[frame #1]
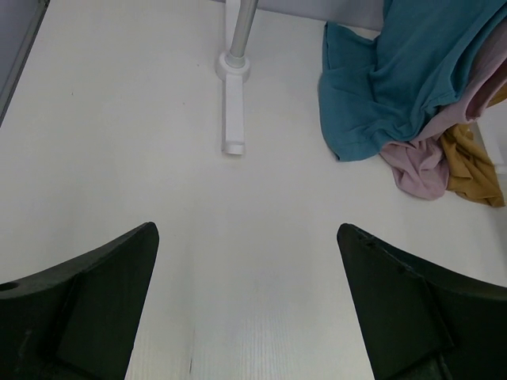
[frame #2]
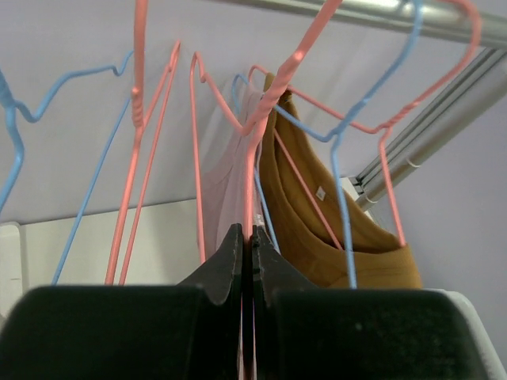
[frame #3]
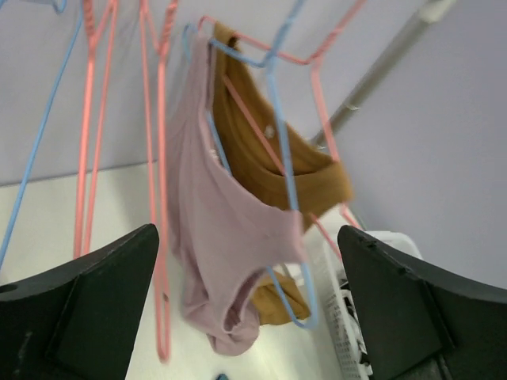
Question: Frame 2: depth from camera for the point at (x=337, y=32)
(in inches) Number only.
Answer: 17

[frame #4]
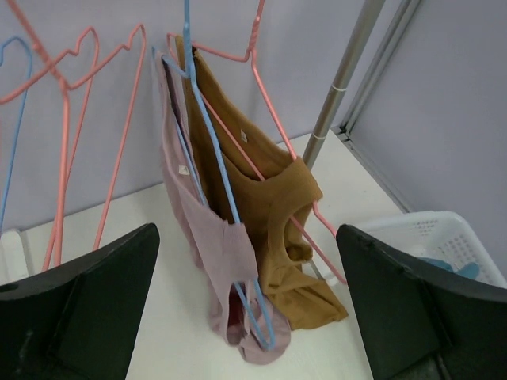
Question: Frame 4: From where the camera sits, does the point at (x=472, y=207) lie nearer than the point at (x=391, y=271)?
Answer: Nope.

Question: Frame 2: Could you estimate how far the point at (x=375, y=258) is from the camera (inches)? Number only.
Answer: 11

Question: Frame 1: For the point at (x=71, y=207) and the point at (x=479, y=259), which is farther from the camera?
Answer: point at (x=479, y=259)

